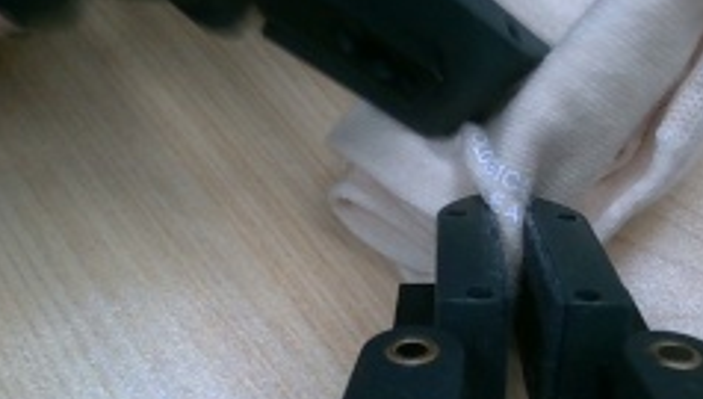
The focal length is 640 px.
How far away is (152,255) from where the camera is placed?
128mm

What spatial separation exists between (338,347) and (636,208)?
5.5cm

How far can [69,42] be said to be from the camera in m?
0.16

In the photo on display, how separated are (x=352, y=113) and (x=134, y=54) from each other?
71mm

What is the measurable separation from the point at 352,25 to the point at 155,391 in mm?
71

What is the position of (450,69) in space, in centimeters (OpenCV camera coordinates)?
(1.3, -1.7, 8.6)

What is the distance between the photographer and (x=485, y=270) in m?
0.08

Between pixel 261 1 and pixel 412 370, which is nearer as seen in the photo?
pixel 412 370

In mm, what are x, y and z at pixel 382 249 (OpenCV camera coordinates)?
(5, 8, 107)

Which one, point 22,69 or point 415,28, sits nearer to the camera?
point 415,28

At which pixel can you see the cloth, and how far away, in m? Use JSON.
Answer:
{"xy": [627, 66], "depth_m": 0.083}

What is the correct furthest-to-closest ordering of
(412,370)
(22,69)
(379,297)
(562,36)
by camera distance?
(22,69) > (379,297) > (562,36) > (412,370)

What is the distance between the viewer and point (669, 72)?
0.279 ft

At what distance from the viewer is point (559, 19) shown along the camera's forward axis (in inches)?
3.63

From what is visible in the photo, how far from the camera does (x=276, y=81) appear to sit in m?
0.14

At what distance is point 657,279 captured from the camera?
104mm

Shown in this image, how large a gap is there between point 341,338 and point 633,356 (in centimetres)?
5.9

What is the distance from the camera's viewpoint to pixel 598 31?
0.08 meters
